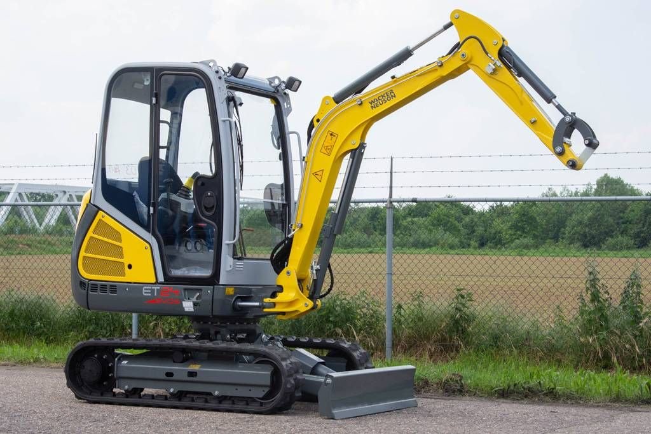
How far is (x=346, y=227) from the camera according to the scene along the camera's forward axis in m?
11.7

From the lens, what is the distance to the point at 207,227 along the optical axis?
26.8 ft

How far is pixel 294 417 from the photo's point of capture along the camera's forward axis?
7625 mm

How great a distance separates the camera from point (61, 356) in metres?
11.1

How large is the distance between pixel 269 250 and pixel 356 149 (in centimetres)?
131

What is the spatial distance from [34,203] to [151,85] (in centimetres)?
462

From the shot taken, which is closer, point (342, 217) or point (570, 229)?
point (342, 217)

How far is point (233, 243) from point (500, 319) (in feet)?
12.4

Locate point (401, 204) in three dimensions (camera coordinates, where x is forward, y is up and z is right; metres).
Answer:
(11.05, 0.15, 0.92)

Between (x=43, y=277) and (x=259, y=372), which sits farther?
(x=43, y=277)

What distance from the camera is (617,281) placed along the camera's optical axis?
10.6 m

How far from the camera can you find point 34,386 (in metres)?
9.17

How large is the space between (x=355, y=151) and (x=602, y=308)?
3.37m

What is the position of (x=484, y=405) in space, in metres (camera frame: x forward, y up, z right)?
(8.38, -1.73, 1.46)

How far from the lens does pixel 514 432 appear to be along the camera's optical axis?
7027mm

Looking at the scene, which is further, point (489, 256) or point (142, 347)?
point (489, 256)

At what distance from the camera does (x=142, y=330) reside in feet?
38.1

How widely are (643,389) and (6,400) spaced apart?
582 centimetres

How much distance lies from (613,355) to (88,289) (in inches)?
215

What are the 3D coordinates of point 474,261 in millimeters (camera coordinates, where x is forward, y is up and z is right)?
(11695, -569, 1907)

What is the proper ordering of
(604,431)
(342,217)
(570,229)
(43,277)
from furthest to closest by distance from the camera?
(43,277), (570,229), (342,217), (604,431)

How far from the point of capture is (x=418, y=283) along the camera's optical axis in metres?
14.2

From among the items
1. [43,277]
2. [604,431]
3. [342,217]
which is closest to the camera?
[604,431]
